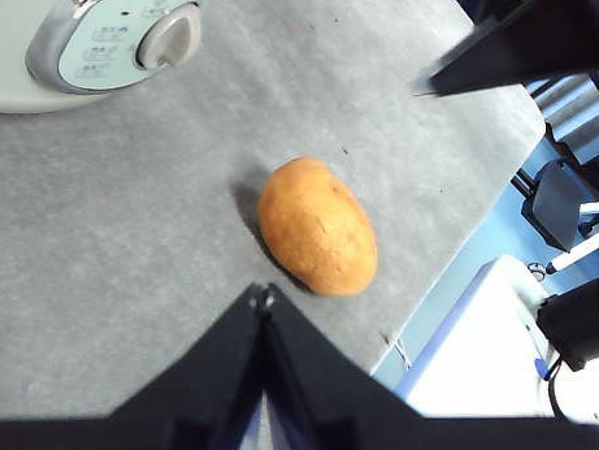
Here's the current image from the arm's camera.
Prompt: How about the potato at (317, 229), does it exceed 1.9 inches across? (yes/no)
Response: yes

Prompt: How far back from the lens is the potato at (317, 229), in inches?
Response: Its depth is about 13.7 inches.

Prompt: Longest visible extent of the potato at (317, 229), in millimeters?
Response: I'd guess 89 millimeters.

